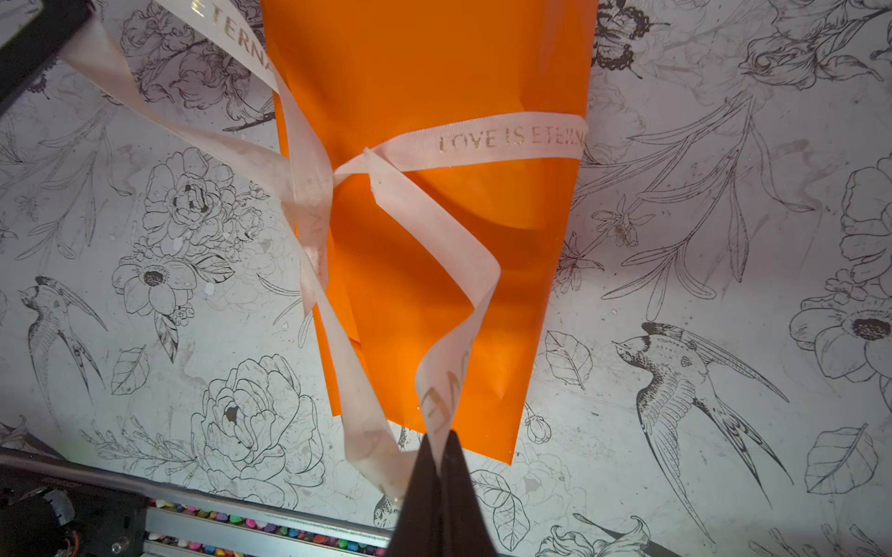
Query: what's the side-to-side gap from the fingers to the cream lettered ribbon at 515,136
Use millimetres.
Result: right by 48
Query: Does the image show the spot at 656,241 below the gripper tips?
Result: no
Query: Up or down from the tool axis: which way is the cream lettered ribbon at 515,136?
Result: up
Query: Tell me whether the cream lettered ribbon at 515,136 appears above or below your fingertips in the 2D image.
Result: above
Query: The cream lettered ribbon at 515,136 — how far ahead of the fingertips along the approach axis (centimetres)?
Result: 13.4
